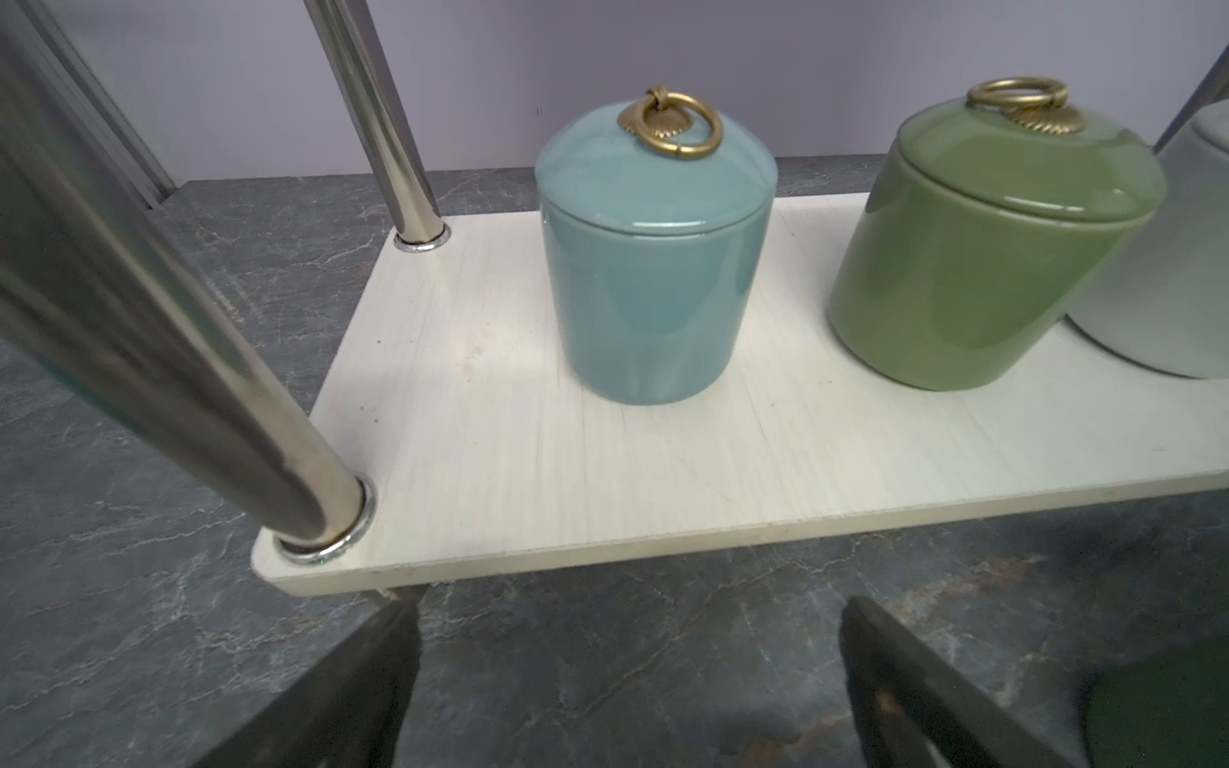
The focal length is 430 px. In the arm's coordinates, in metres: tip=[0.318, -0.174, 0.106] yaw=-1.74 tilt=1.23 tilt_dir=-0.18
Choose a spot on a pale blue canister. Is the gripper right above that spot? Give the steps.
Pale blue canister: pixel (653, 267)
Going straight down, the gripper lands at: (615, 702)
Error right in the picture ≈ 0.009 m
Error up in the picture ≈ 0.077 m
Picture right, in the arm's axes = (cos(yaw), sin(yaw)) = (cos(-1.74), sin(-1.74)) = (-0.168, -0.986)
Picture up, in the arm's axes = (-sin(yaw), cos(yaw)) = (0.986, -0.168)
Move = error right · picture right + error up · picture up = 0.009 · (-0.168, -0.986) + 0.077 · (0.986, -0.168) = (0.074, -0.022) m
Goal = tip + move = (0.318, -0.174) + (0.074, -0.022) = (0.392, -0.196) m
Distance to move = √(0.074² + (-0.022)²) = 0.077 m
Lined up (within 0.02 m)? 0.077 ≥ 0.02, so no
